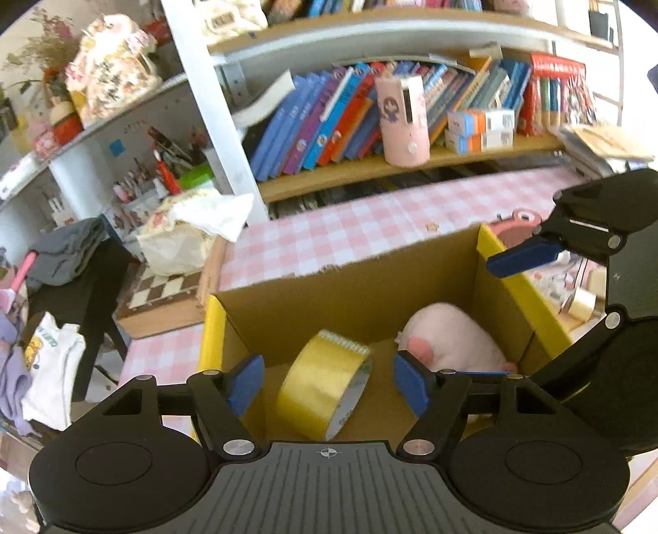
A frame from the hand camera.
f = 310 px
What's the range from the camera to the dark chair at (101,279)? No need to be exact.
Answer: approx. 494 mm
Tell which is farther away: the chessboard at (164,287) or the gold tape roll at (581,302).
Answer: the chessboard
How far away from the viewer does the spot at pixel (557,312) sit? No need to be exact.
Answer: approx. 280 mm
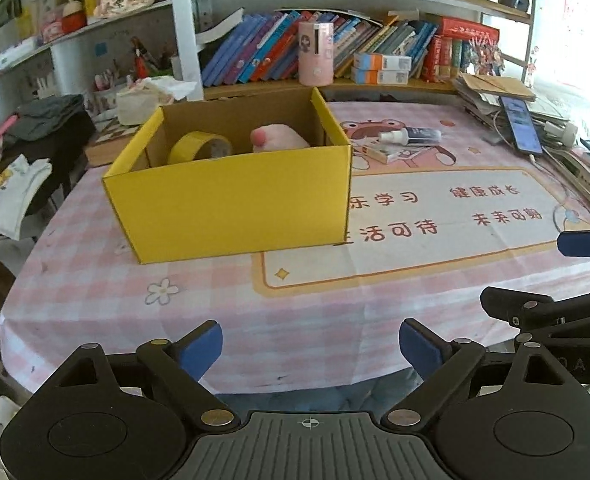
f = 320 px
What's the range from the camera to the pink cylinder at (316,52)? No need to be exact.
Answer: approx. 653 mm
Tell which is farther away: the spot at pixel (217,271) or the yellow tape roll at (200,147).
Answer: the yellow tape roll at (200,147)
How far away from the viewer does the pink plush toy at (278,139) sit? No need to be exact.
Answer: approx. 403 mm
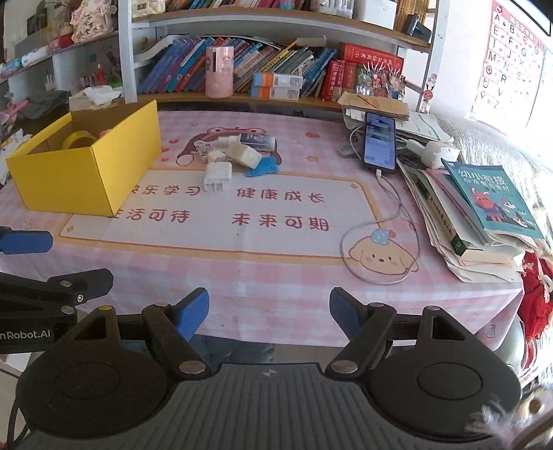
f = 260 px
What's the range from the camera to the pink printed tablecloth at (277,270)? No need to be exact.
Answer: approx. 300 mm
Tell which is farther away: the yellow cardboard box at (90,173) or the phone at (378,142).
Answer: the phone
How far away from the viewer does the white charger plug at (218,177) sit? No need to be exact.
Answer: approx. 392 mm
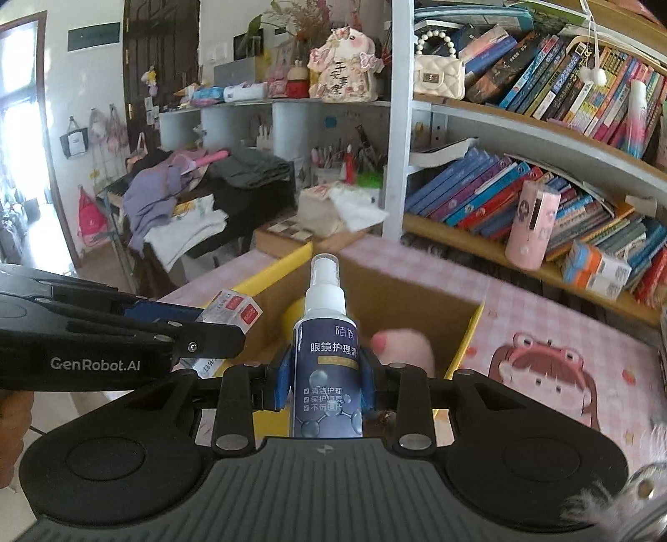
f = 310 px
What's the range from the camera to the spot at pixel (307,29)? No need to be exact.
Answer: approx. 689 mm
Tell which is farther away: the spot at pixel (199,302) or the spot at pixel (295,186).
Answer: the spot at pixel (295,186)
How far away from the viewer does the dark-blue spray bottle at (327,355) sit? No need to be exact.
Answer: approx. 125 mm
